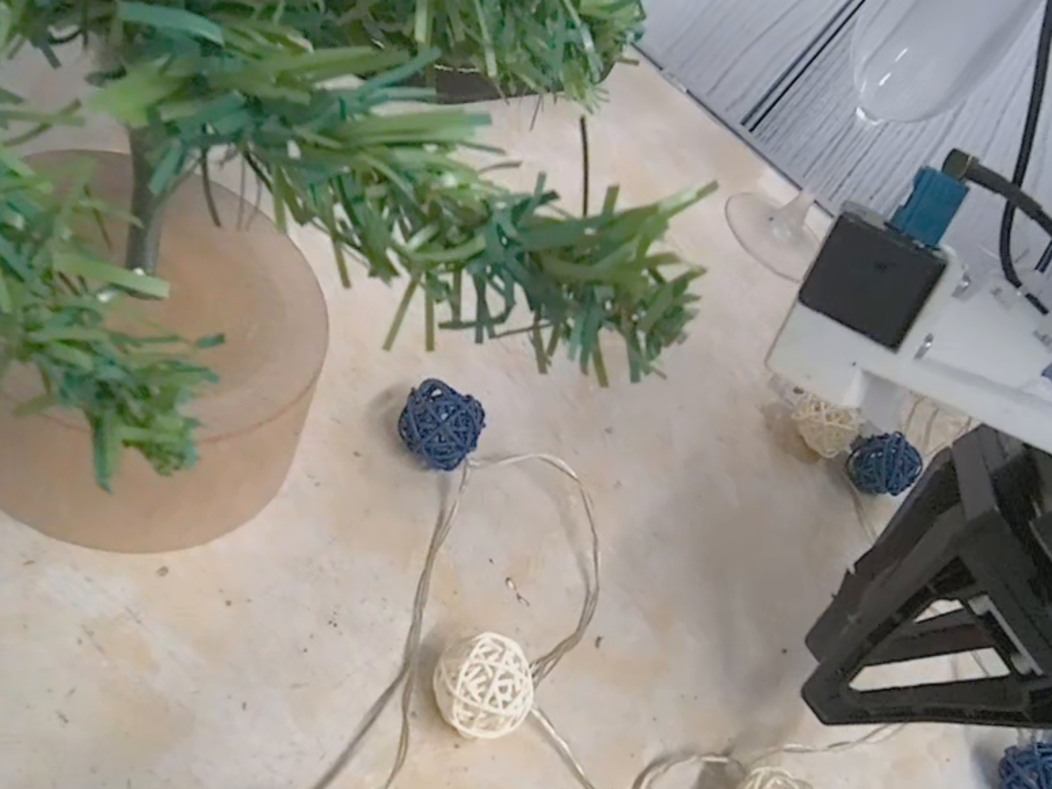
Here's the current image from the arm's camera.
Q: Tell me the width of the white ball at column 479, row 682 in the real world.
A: about 2.9 cm
